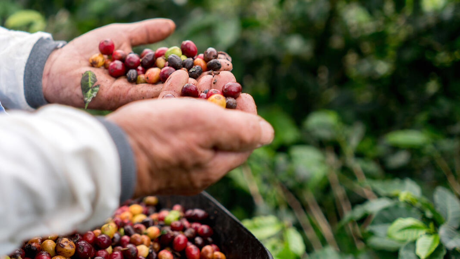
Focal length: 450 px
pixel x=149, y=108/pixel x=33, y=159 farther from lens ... Pixel x=149, y=108
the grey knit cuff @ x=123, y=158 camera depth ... 16.1in
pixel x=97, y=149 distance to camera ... 15.2in
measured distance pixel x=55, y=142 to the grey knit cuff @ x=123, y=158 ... 2.5in
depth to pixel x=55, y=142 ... 15.0in
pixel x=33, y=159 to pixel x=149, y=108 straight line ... 4.8in
